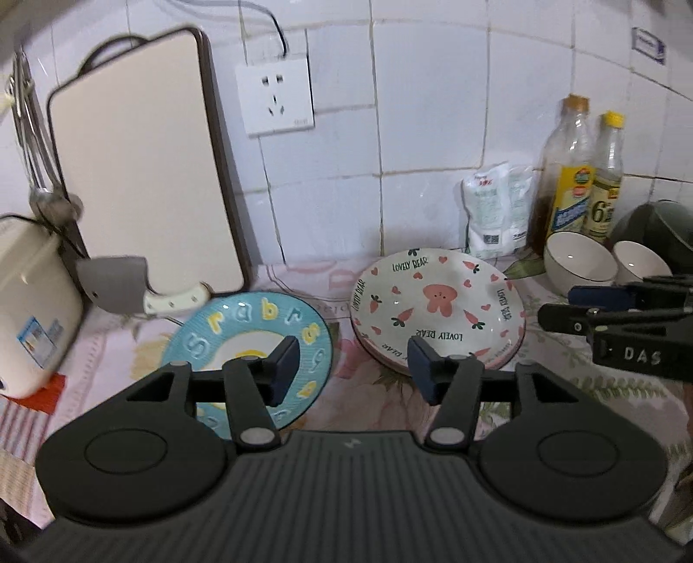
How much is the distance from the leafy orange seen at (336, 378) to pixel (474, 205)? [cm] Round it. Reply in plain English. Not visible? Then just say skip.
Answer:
skip
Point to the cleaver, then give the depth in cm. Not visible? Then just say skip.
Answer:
(126, 290), 42 cm
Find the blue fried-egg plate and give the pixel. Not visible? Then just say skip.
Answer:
(259, 312)
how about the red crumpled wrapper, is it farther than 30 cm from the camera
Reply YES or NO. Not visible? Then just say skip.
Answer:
skip
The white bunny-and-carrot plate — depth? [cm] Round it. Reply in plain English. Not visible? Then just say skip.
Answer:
The camera is 39 cm from the white bunny-and-carrot plate.
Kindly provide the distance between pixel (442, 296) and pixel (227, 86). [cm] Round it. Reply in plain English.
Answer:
Roughly 37 cm in a straight line.
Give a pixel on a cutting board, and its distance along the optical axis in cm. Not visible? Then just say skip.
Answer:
(143, 164), 34 cm
